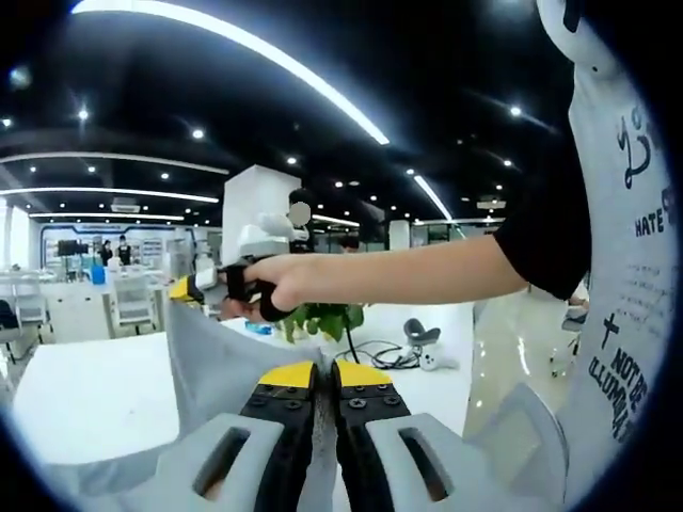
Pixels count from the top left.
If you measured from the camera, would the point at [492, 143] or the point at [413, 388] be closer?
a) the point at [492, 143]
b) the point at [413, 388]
b)

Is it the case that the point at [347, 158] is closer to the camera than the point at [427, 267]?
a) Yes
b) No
b)

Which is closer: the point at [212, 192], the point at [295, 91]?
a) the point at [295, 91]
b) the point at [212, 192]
a)

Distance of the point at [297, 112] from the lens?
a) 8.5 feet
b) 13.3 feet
a)

